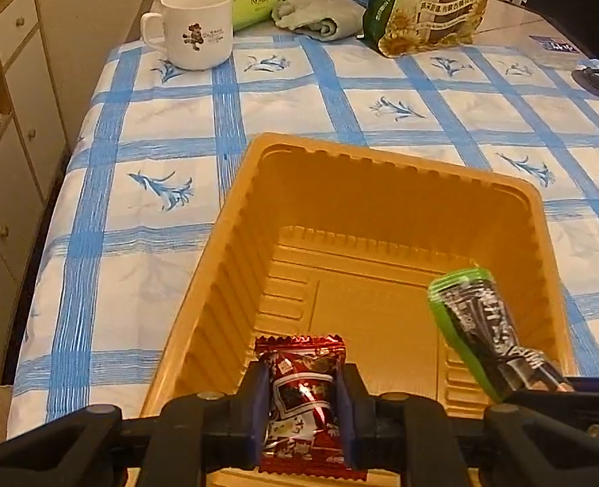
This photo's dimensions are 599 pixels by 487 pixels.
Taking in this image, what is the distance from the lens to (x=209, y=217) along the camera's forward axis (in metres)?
0.390

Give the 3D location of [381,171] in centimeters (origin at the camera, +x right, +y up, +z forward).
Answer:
(5.8, 5.1, 35.2)

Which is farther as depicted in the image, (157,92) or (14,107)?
(14,107)

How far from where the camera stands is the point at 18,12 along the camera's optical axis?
3.316ft

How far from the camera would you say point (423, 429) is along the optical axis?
0.279 feet

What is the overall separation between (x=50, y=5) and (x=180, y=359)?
131.3 centimetres

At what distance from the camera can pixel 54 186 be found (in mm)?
1333

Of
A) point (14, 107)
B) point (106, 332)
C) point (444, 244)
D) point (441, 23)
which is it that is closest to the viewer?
point (106, 332)

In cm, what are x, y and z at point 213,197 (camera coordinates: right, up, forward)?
(-7.1, 3.8, 40.7)

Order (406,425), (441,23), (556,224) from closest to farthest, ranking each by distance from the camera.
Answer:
(406,425)
(556,224)
(441,23)

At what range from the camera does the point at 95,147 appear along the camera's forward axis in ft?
1.461

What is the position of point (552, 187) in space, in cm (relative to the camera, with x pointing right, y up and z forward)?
(24.9, 5.6, 45.2)

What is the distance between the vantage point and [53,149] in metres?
1.322

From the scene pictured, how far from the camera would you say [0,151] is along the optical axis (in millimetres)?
979

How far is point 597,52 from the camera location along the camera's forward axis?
105.3cm

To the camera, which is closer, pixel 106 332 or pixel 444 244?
pixel 106 332

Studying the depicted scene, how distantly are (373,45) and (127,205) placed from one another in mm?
399

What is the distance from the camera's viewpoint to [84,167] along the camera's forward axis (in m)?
0.425

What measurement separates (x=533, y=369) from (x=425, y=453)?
107 mm

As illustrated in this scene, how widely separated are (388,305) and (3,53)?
3.539 ft

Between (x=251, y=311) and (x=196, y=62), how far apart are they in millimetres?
346

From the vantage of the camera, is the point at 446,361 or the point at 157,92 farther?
the point at 157,92

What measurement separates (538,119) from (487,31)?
26.7 cm
